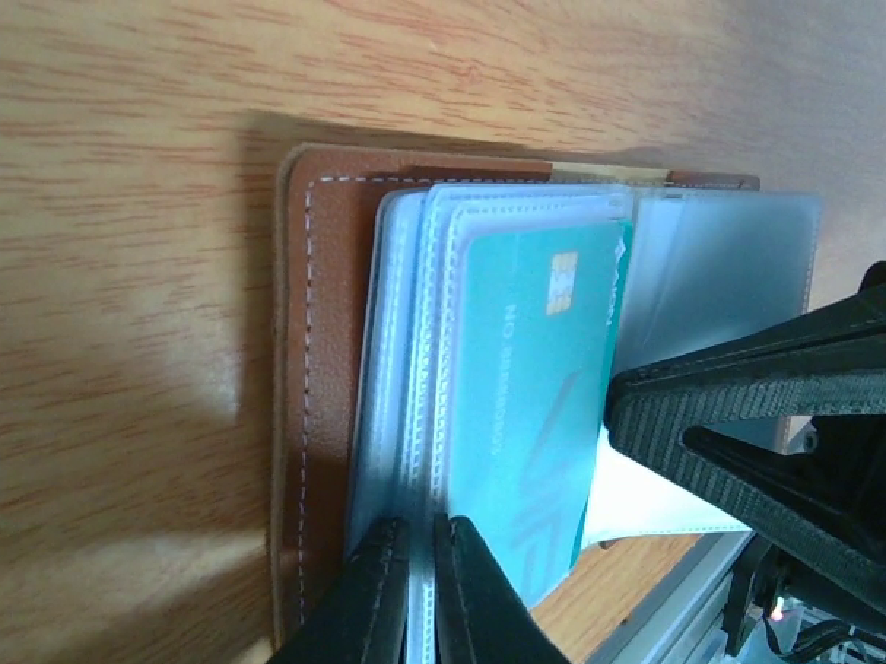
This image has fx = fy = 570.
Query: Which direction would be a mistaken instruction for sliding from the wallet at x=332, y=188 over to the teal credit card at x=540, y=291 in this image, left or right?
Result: Left
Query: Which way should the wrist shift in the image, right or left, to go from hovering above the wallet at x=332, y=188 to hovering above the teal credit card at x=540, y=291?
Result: Right
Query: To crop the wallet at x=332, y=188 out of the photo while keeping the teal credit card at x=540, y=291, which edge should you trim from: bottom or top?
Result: Top
